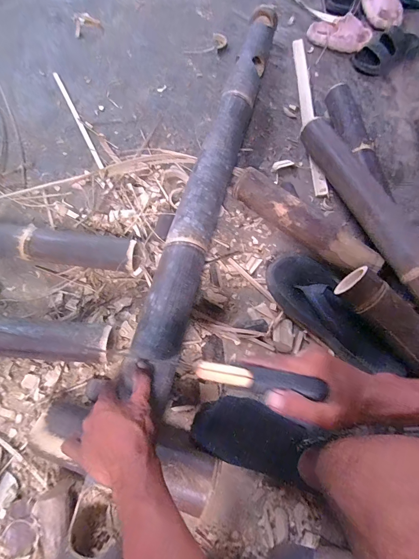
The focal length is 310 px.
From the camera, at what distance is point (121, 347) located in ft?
1.80

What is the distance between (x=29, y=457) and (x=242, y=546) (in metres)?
0.35

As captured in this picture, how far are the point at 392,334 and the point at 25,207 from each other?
747 millimetres

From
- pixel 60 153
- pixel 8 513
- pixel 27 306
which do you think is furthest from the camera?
pixel 60 153

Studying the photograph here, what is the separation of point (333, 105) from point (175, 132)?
396 mm

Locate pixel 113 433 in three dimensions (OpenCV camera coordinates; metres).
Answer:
(-0.118, 0.191, 0.380)

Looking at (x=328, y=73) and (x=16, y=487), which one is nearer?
(x=16, y=487)

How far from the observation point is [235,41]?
0.85m

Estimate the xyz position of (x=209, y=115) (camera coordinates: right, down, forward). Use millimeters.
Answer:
(-1, -415, 776)

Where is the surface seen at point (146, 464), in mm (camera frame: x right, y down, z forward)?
(-71, 208, 344)

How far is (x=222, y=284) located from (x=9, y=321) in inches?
14.64

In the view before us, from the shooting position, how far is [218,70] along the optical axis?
0.82 meters

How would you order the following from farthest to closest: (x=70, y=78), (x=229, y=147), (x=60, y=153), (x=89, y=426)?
(x=70, y=78) → (x=60, y=153) → (x=229, y=147) → (x=89, y=426)

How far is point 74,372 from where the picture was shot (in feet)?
1.74

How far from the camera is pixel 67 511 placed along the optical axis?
425 millimetres

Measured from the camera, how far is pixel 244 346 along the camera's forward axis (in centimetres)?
56.3

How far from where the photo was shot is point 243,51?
2.428ft

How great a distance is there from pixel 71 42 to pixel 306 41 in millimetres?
643

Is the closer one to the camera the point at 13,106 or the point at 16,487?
the point at 16,487

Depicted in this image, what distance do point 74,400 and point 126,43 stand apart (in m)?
0.91

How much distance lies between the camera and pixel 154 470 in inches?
13.57

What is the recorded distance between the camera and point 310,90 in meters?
0.79

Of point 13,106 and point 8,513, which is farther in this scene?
point 13,106
